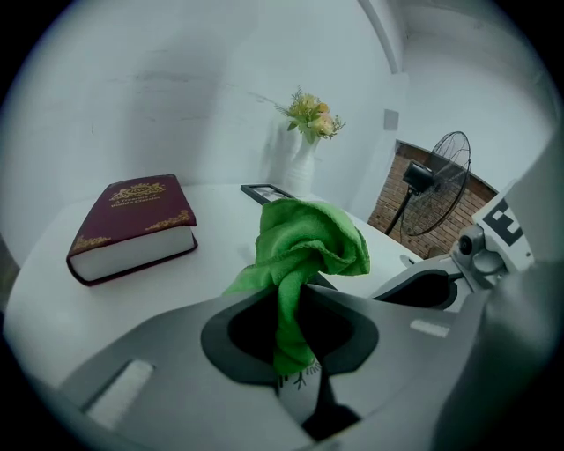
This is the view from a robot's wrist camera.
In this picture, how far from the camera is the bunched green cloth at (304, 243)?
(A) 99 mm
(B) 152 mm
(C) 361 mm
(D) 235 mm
(A)
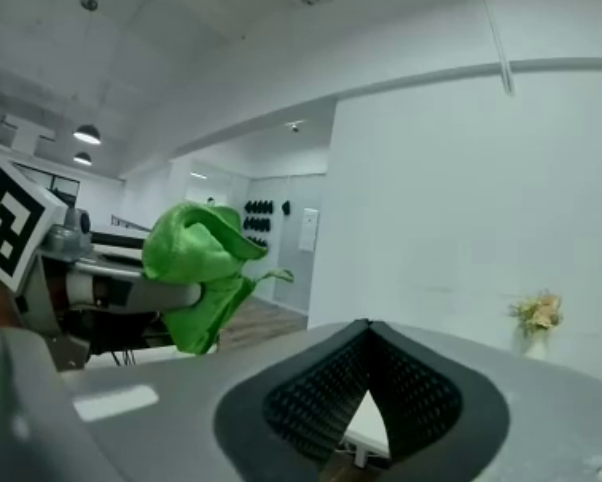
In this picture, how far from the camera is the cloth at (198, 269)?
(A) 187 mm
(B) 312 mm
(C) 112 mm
(A)
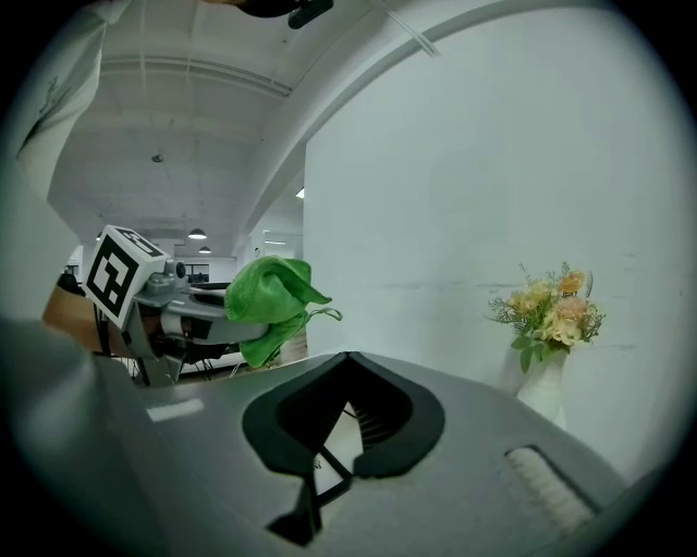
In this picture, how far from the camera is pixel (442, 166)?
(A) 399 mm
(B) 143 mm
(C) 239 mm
(A)
